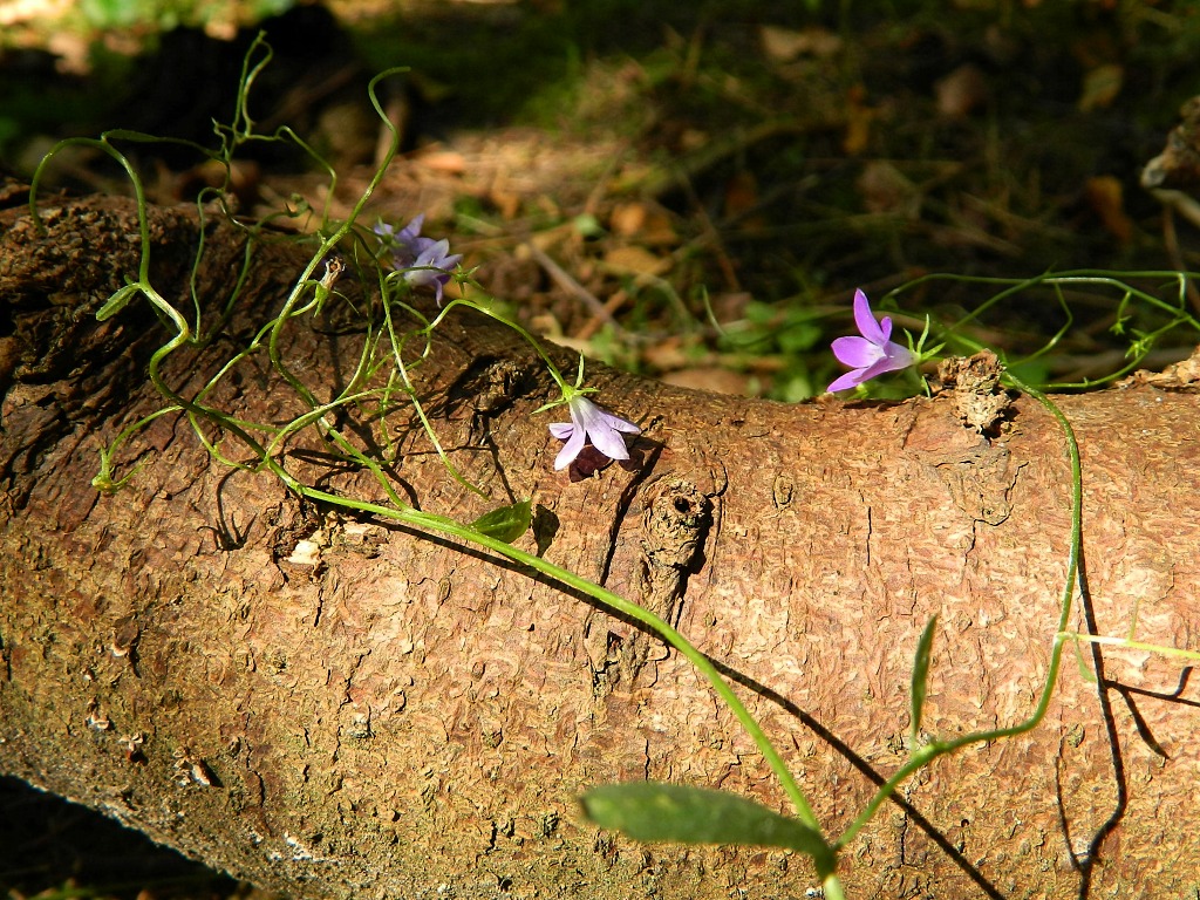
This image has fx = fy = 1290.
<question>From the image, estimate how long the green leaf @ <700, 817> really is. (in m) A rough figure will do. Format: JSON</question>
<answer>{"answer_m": 0.04}</answer>
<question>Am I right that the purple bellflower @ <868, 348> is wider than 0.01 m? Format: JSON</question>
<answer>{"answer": true}</answer>
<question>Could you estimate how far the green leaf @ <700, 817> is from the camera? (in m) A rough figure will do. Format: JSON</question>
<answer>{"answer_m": 0.22}</answer>
